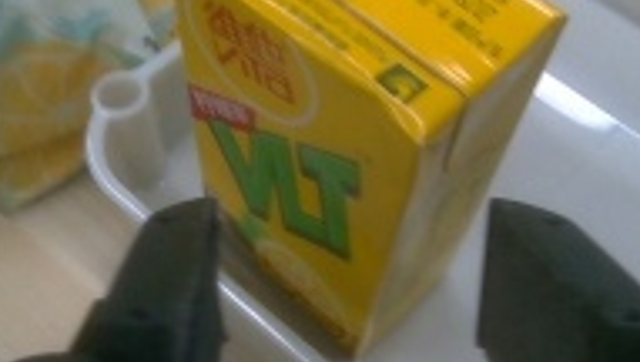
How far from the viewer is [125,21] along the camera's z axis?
21.1 centimetres

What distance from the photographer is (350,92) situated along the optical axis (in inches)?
4.83

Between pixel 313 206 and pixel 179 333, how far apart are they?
88mm

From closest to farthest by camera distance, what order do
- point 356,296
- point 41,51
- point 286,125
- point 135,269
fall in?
point 135,269, point 286,125, point 356,296, point 41,51

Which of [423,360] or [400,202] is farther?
[423,360]

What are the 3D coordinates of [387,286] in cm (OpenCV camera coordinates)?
(1.5, 2.4, 16.5)

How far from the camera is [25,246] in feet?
0.72

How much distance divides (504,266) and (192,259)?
0.131 ft

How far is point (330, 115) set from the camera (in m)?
0.13

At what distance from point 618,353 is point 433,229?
3.54 inches

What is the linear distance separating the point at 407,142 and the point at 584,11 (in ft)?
0.65

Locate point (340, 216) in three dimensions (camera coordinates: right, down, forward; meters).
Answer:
(0.004, 0.007, 0.152)

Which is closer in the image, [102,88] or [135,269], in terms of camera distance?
[135,269]

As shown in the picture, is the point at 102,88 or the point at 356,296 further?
the point at 102,88

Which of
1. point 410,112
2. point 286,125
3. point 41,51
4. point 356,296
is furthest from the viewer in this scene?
point 41,51

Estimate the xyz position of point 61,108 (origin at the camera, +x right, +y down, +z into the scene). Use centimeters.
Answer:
(-7.7, -2.1, 21.4)

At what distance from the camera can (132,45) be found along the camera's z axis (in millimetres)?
211

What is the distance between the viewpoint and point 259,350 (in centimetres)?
19.5

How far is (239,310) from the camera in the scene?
0.17 m

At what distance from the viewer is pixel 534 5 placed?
129 millimetres

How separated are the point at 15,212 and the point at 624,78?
217mm

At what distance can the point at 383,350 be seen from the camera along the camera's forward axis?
0.686 feet

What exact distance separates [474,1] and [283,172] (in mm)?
55
